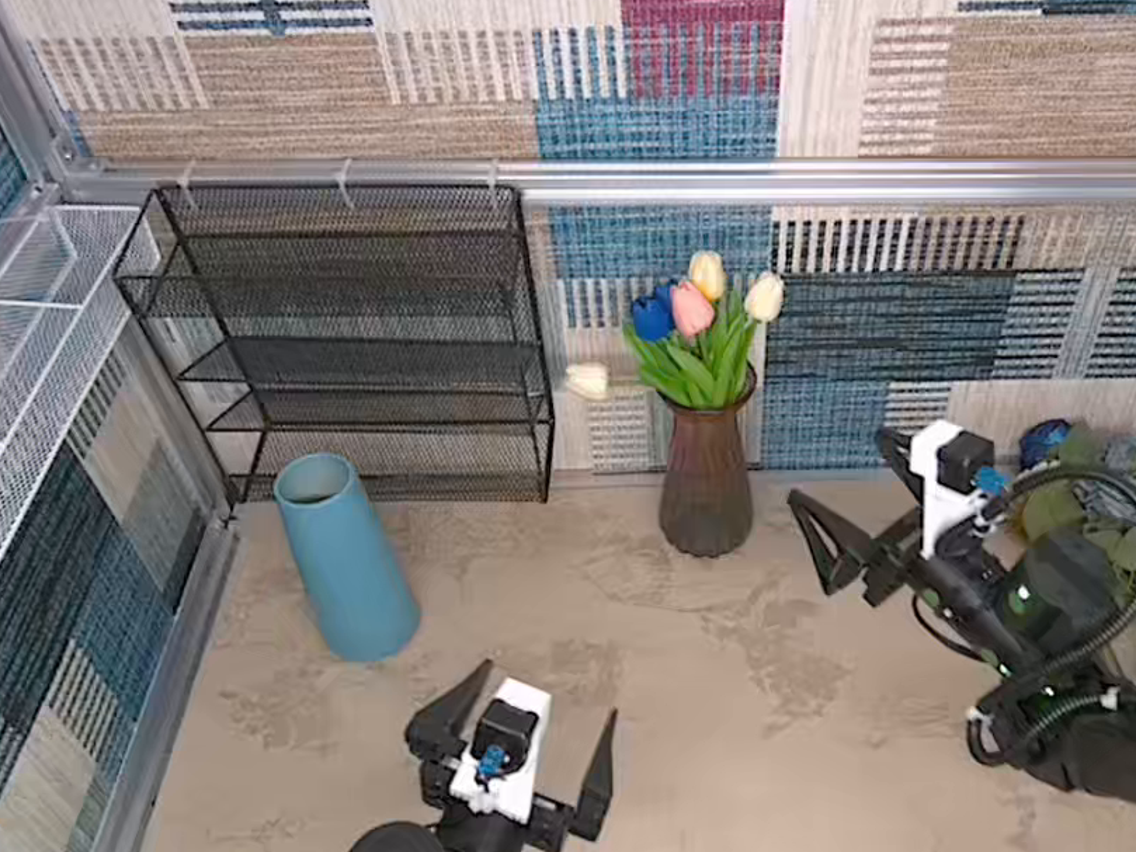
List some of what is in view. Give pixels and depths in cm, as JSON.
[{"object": "blue tulip", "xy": [650, 327], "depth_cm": 95.9}, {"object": "red glass vase", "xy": [705, 510], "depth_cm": 113.8}, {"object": "pink tulip", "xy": [695, 372], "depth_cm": 99.4}, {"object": "black wire shelf rack", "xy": [393, 334], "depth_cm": 112.1}, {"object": "teal ceramic vase", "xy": [365, 605], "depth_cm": 105.0}]
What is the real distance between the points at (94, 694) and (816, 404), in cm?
80.2
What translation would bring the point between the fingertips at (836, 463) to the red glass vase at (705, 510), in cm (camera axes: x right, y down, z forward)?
-9.5, 1.4, 32.4
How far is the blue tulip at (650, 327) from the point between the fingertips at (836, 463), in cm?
24.9
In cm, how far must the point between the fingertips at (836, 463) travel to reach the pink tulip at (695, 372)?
23.4
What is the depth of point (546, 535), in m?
1.181
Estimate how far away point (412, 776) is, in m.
0.989
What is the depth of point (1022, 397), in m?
1.216
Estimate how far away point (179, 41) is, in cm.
87.5
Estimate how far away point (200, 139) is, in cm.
94.3
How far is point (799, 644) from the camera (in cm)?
110.4
